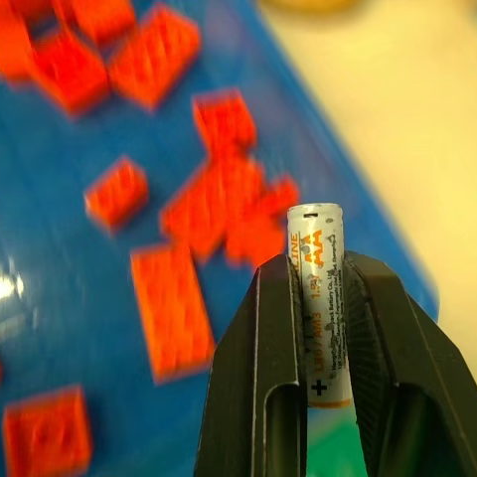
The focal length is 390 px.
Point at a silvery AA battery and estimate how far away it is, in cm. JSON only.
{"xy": [319, 297], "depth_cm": 9.0}
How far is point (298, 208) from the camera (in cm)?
9.7
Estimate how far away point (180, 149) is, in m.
0.22
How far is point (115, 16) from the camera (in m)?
0.24
